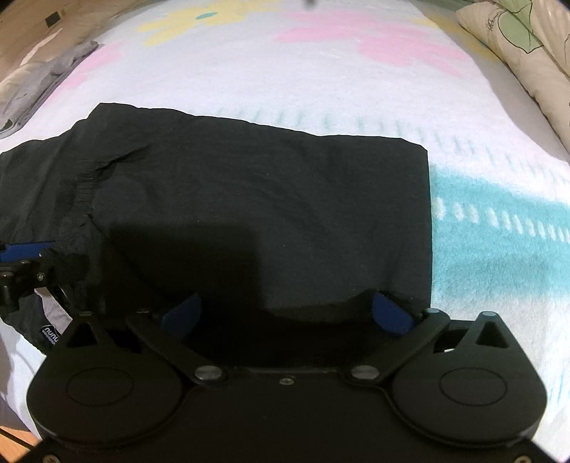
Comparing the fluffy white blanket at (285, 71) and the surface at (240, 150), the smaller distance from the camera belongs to the surface at (240, 150).
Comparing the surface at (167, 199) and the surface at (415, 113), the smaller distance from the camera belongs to the surface at (167, 199).
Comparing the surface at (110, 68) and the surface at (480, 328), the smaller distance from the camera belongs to the surface at (480, 328).
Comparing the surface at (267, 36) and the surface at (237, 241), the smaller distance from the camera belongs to the surface at (237, 241).
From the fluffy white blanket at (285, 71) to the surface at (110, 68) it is 35 cm.
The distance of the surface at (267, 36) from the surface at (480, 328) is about 41 cm.
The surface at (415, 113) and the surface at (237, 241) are 21 cm apart.
